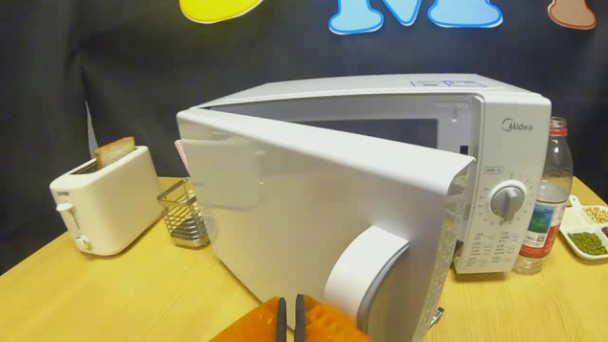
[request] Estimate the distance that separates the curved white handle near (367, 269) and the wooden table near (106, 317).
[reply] 40.0cm
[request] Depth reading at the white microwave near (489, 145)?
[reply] 25.2cm
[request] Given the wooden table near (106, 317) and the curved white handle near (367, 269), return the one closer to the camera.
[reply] the curved white handle
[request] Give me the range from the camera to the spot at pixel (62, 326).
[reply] 28.7cm
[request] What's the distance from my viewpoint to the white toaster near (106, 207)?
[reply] 45.2cm
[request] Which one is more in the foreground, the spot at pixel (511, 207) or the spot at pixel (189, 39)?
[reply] the spot at pixel (511, 207)
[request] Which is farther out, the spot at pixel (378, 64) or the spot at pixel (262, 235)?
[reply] the spot at pixel (378, 64)
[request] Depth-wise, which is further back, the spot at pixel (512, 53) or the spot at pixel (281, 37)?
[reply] the spot at pixel (281, 37)
